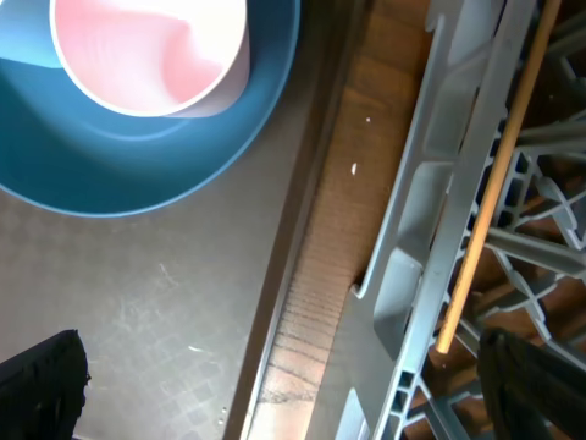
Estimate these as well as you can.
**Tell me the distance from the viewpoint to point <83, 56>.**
Roughly 6.2 in from the viewpoint.

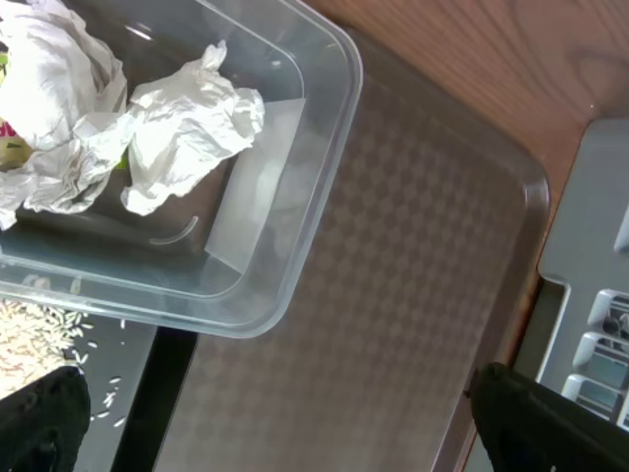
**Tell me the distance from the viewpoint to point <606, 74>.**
Roughly 17.8 in from the viewpoint.

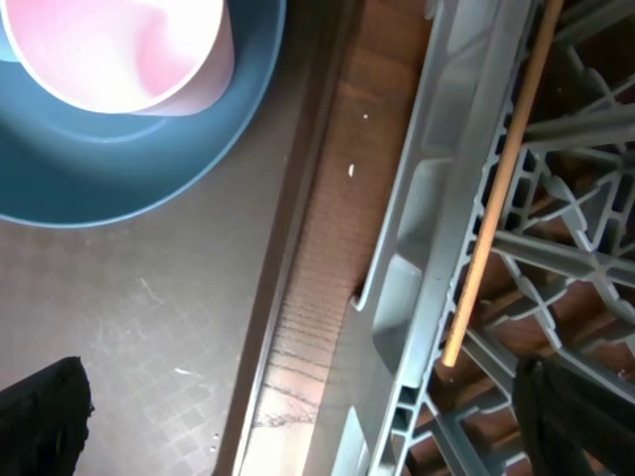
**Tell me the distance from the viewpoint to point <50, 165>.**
Roughly 8.8 in from the viewpoint.

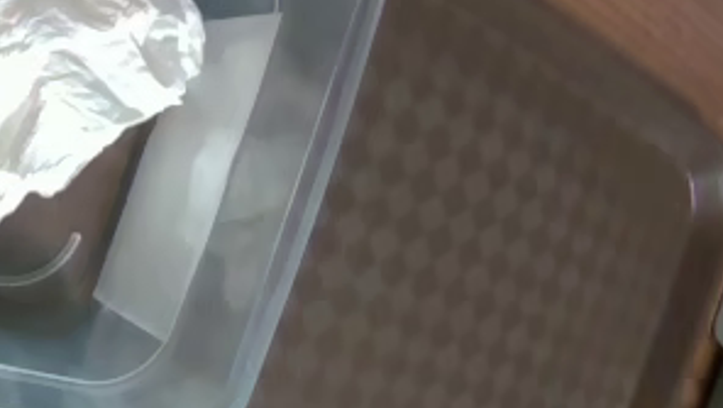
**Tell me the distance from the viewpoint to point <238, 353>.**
Roughly 6.9 in from the viewpoint.

